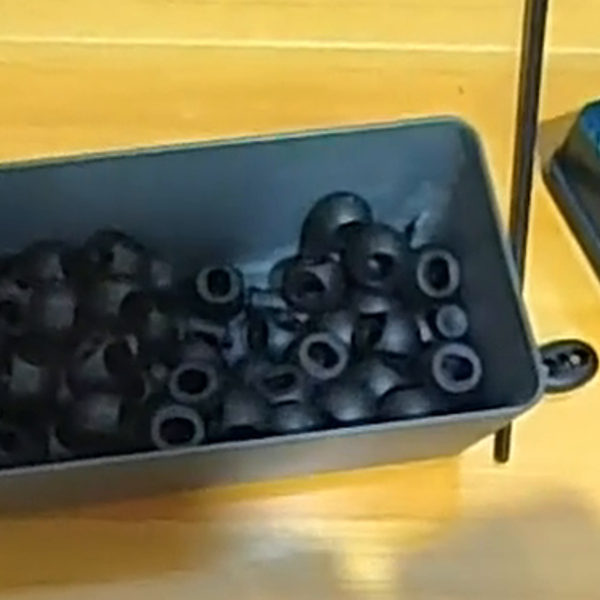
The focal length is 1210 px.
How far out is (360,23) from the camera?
1.411 ft

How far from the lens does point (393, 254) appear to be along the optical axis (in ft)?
1.15

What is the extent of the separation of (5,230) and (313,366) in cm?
9.9

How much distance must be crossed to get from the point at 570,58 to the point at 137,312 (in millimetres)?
178

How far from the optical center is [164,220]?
1.191ft

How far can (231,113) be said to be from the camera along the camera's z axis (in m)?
0.40

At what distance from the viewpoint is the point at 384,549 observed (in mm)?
337

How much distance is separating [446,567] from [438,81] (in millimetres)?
169

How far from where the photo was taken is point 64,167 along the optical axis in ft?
1.15

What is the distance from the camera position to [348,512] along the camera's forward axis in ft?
1.12

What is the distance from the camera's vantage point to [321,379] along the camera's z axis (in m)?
0.33

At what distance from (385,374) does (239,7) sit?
162 millimetres

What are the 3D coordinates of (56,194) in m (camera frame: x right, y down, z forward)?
(-0.071, -0.031, 0.352)

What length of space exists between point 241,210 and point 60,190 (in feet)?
0.18

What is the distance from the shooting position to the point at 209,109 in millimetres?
405

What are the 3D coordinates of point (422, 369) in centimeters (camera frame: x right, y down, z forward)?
(3.3, 1.9, 33.3)

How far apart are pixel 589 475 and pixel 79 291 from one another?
0.16 meters

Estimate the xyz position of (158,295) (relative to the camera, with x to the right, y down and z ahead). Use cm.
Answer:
(-4.2, -0.1, 35.5)
